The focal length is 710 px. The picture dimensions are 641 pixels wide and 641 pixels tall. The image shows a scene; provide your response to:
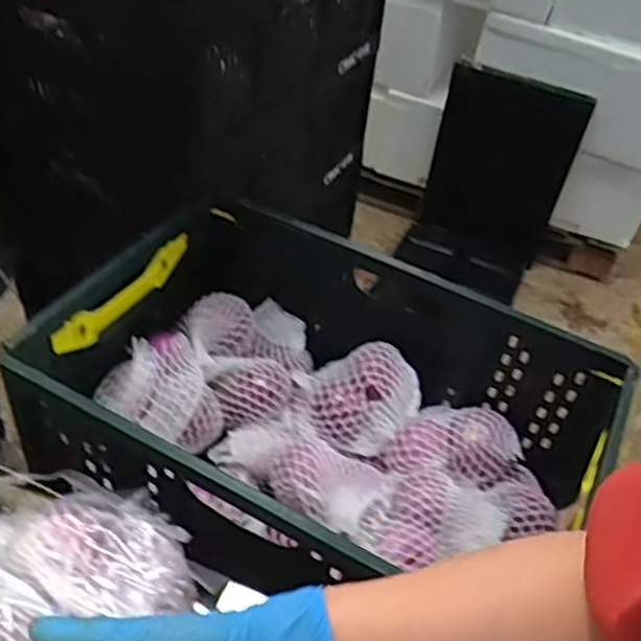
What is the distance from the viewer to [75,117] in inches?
36.62

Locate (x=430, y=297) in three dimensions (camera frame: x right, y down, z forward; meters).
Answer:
(0.130, -0.027, 0.838)

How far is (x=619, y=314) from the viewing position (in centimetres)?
166.0

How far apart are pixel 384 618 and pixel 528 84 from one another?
115.5cm

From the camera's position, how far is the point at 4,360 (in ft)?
2.294

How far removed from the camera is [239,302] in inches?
38.15

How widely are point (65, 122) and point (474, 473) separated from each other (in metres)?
0.697

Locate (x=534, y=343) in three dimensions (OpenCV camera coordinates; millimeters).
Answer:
(241, 26, 798)

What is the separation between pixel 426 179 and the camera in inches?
69.04

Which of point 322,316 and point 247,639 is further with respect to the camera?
point 322,316

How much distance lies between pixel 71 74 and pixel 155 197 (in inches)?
7.18

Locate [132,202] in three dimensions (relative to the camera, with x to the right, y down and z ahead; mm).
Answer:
(-264, -166, 1000)

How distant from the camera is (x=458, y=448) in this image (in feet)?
2.811

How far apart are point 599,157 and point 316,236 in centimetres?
78.4

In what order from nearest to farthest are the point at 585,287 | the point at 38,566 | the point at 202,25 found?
the point at 38,566, the point at 202,25, the point at 585,287

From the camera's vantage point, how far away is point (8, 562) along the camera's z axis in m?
0.538

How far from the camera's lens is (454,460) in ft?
2.815

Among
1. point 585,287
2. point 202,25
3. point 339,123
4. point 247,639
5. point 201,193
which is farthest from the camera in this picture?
point 585,287

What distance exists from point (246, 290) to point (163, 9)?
0.393 metres

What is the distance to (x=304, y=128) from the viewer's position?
110.5 cm

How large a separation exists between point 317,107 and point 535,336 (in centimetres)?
53.1

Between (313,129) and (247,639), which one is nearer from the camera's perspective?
(247,639)

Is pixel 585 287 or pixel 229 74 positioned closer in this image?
pixel 229 74
